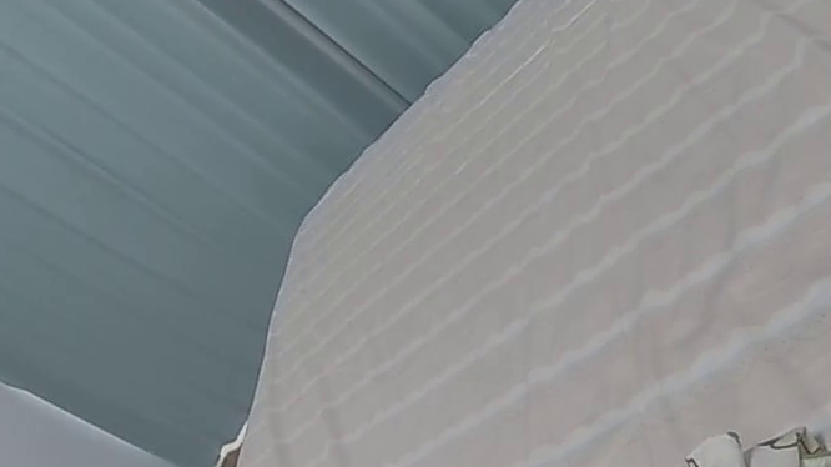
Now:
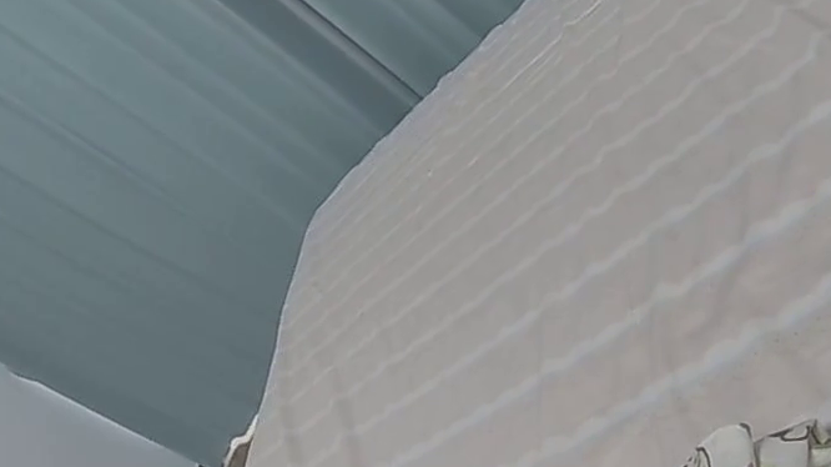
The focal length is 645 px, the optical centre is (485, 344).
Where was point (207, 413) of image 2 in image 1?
[197, 422]
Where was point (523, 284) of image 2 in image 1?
[511, 292]
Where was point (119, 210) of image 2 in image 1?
[107, 217]
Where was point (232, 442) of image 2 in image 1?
[222, 450]
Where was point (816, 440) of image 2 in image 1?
[806, 449]
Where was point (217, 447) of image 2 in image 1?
[207, 455]
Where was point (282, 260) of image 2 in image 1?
[271, 267]
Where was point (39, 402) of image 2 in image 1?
[27, 411]
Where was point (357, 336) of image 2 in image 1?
[345, 344]
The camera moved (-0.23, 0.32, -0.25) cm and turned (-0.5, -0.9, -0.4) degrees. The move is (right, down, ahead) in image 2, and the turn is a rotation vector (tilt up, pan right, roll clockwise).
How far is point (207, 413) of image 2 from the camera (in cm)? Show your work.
Same point in image 1: (197, 422)
Lens distortion: too large to triangulate
Depth ≈ 229.0 cm
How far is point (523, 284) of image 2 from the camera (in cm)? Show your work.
Same point in image 1: (511, 292)
Lens distortion: small
Corrected for the turn = (511, 292) rotated by (0.5, 0.9, 0.4) degrees = (522, 287)
Shift in y = 287 - 284 = 3 px, too small to triangulate
Depth ≈ 63.7 cm
